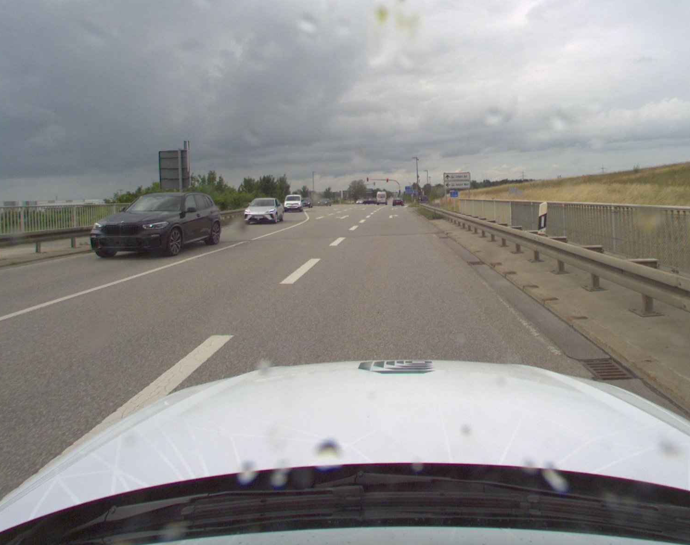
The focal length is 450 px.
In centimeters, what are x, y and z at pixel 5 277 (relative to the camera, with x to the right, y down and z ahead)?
(-683, 0, 1006)

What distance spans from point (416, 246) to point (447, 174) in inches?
641

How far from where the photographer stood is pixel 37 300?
7.62m

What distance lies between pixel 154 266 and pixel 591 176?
235 ft

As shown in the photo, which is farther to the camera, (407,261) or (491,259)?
(407,261)

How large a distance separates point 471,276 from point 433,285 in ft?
3.13

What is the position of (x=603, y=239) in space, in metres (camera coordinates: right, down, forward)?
(4.64, -0.56, 7.66)

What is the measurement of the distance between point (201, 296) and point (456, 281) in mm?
4188

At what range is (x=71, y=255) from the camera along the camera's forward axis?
44.3 ft

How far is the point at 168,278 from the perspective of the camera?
367 inches

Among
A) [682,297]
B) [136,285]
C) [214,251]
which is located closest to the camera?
[682,297]

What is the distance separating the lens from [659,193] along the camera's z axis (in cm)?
3430

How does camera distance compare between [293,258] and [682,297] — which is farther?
[293,258]

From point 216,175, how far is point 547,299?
165ft

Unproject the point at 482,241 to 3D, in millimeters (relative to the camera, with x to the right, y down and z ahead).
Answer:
(4119, -883, 13079)

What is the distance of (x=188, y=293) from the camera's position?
768 cm

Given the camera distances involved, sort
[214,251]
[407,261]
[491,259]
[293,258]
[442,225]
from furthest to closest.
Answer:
[442,225]
[214,251]
[293,258]
[407,261]
[491,259]

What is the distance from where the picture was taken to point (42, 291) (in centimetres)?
847

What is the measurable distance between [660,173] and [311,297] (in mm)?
63876

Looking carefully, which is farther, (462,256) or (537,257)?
(462,256)

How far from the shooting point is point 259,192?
70.7 metres

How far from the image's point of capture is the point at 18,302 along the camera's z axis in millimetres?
7657

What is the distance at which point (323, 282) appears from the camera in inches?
322
